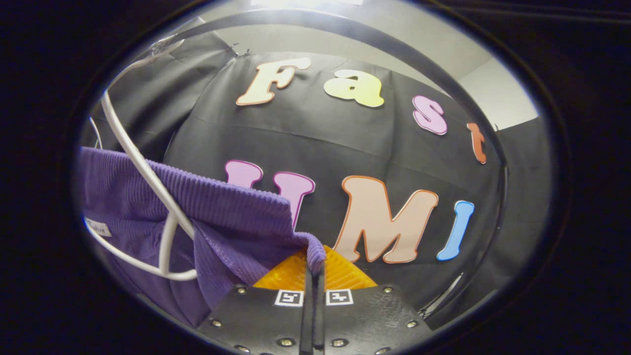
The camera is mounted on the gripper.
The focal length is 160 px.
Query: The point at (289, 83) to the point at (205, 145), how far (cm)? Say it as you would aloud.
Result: Forty-two centimetres.
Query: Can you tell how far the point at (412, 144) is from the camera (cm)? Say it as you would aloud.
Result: Forty-seven centimetres.
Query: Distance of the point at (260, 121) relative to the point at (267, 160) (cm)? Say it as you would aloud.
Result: Sixteen centimetres.
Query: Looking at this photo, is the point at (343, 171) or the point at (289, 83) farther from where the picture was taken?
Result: The point at (289, 83).
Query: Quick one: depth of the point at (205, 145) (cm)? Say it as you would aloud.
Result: Forty-five centimetres.
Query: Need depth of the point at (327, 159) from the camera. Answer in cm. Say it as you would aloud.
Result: Forty-four centimetres.
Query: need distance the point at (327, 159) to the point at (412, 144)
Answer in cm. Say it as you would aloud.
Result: Thirty-two centimetres.
